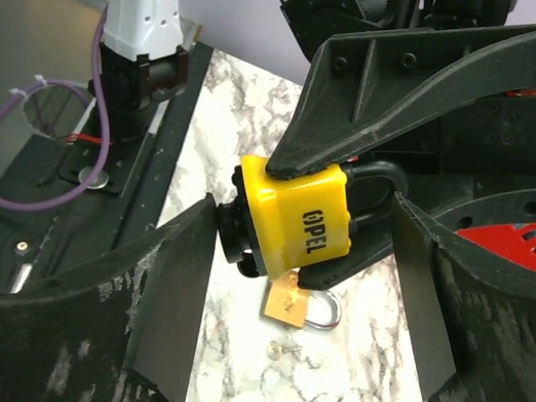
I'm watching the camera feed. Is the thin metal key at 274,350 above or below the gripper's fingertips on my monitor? Below
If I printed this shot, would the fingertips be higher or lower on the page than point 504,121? Lower
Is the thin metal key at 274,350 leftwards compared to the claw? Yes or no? Yes
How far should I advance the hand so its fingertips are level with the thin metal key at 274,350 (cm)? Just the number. 4.3
